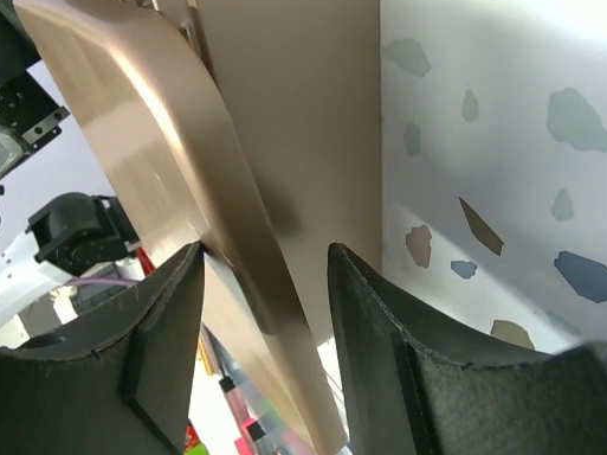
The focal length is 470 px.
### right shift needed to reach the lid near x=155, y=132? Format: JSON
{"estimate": false}

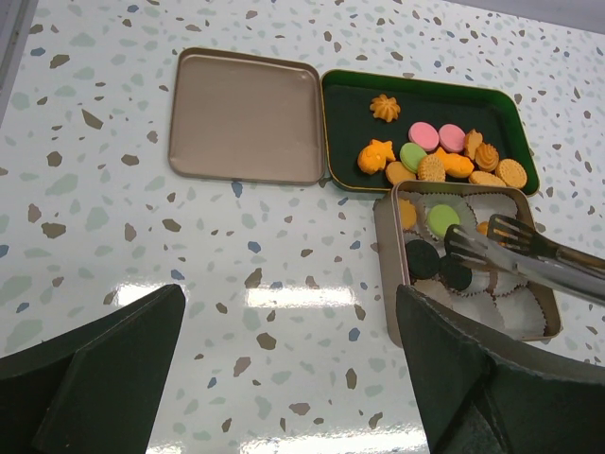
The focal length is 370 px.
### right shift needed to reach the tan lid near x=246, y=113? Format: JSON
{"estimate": false}

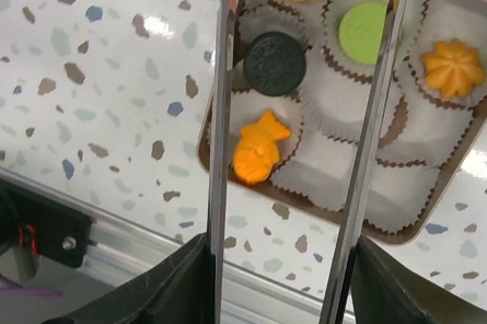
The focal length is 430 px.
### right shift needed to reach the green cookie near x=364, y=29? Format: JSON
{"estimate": true}

